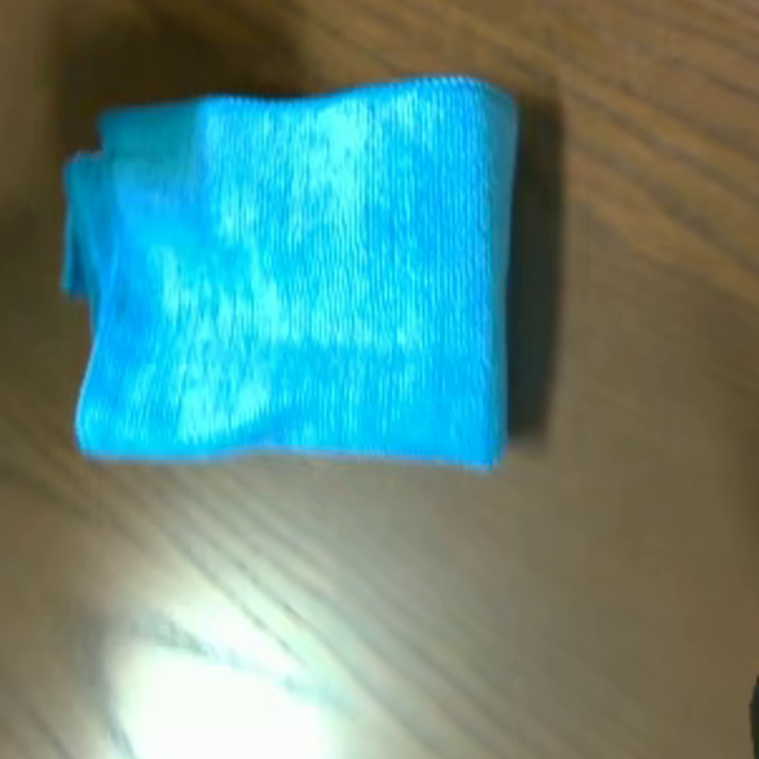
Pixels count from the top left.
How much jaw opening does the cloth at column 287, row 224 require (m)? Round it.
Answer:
0.11m
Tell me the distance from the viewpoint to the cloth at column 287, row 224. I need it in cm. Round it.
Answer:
26cm
